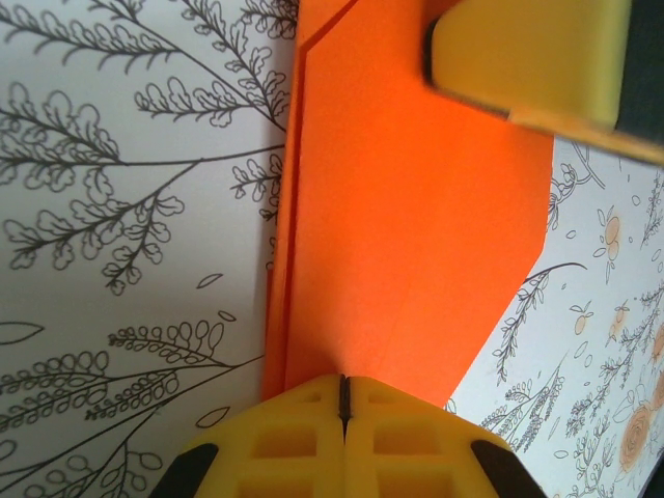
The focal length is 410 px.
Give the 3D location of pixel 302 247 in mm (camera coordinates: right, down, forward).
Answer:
(-7, 0, 82)

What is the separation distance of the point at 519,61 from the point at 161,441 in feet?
0.321

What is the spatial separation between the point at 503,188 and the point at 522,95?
0.147ft

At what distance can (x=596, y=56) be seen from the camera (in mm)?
68

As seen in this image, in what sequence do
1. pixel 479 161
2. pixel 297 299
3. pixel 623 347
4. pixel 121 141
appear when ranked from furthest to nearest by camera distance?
pixel 623 347
pixel 479 161
pixel 297 299
pixel 121 141

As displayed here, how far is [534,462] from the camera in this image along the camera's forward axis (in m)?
0.161

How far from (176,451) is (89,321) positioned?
30 millimetres

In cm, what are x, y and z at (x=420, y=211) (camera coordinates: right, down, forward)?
(2.1, -1.0, 10.0)

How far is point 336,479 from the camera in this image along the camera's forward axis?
5.5 cm

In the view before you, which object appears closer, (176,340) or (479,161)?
(176,340)

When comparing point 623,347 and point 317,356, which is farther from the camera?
point 623,347

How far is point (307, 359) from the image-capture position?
3.43 inches

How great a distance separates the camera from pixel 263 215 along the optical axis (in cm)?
7.8

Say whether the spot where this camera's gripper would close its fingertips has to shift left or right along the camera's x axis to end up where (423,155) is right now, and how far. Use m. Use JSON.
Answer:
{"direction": "right", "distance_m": 0.020}

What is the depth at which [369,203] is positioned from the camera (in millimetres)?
91

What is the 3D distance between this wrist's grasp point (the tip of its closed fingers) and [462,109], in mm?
77

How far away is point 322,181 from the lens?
0.271 feet

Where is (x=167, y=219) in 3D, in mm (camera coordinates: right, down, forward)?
(-28, -5, 68)

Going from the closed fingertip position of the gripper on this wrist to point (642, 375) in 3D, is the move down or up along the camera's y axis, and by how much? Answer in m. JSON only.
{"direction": "down", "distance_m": 0.034}

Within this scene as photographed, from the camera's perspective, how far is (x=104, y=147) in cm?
6.1

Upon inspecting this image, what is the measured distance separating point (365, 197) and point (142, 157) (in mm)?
45

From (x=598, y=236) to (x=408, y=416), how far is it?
13.5 cm

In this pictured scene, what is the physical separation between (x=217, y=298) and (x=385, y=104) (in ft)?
0.179

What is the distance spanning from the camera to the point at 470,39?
0.084 meters

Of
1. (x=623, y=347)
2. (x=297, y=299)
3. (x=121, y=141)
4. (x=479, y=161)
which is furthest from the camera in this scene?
(x=623, y=347)

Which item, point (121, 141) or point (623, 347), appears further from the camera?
point (623, 347)

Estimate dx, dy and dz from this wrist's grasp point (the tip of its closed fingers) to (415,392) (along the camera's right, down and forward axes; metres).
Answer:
(0.020, 0.005, 0.017)
